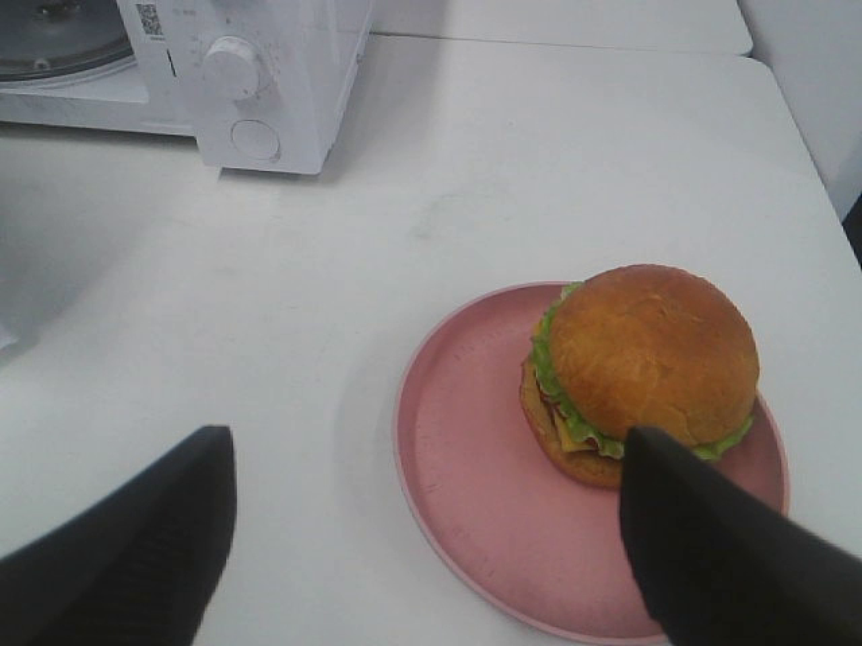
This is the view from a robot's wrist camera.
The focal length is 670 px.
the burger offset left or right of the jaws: 10.2 cm to the right
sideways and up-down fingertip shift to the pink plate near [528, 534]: 5.5 cm to the right, 17.0 cm down
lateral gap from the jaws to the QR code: 17.6 cm to the left
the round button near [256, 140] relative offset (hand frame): 12.1 cm to the left, 0.2 cm up, 41.2 cm forward
